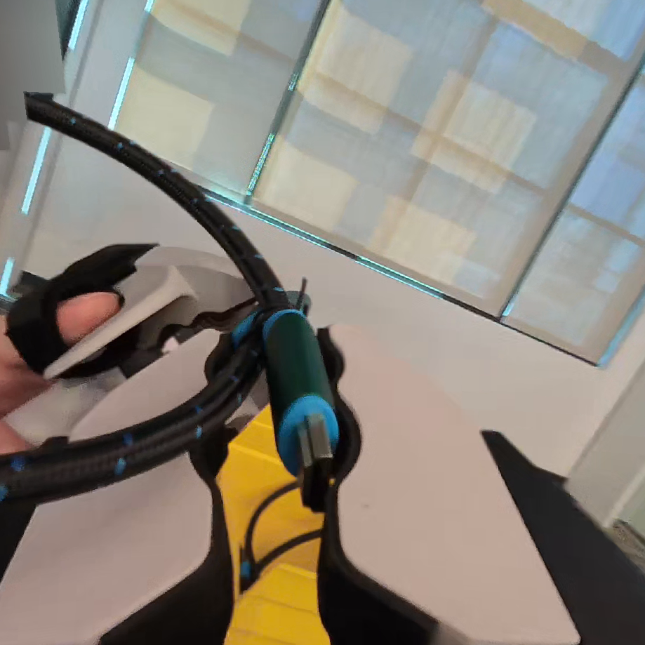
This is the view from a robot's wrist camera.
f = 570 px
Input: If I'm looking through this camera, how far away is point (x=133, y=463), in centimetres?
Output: 7.6 cm
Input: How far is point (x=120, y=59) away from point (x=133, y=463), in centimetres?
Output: 288.3 cm
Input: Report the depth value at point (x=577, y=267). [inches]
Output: 129.4 in
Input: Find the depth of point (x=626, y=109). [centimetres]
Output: 309.1 cm
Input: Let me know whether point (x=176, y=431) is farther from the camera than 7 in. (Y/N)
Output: N
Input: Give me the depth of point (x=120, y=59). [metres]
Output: 2.554 m
